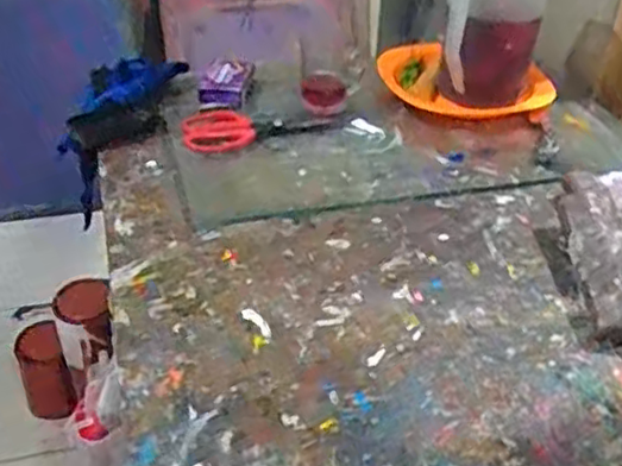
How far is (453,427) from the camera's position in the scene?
0.597m

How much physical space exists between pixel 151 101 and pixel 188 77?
6.1cm

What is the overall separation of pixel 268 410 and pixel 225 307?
0.427 feet

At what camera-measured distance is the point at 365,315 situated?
694 mm

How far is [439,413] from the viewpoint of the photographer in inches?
23.87

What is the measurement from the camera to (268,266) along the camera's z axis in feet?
2.492

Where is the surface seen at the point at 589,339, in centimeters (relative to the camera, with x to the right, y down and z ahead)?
(24.7, 9.5, 68.3)

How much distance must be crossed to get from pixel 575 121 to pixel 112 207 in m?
0.582

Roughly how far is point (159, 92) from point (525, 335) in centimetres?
61.2

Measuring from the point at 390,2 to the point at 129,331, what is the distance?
1.925m

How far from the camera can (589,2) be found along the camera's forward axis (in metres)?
1.116

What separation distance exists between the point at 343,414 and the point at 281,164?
1.261 feet

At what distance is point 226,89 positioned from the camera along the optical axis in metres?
1.060

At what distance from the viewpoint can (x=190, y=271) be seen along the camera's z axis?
738mm

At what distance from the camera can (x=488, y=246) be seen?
0.797 metres

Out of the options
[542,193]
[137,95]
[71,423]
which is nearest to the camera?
[71,423]

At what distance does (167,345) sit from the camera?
0.658m

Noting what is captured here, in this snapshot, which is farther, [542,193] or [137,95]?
[137,95]

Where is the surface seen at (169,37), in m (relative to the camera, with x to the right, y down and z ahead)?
(-0.350, -0.484, 1.898)

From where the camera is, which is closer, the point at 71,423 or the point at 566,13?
the point at 71,423

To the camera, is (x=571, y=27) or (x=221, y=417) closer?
(x=221, y=417)

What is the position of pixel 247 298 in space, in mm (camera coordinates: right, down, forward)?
(-58, 61, 712)

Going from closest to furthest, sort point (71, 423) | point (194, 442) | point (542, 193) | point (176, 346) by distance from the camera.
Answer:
point (194, 442), point (176, 346), point (71, 423), point (542, 193)
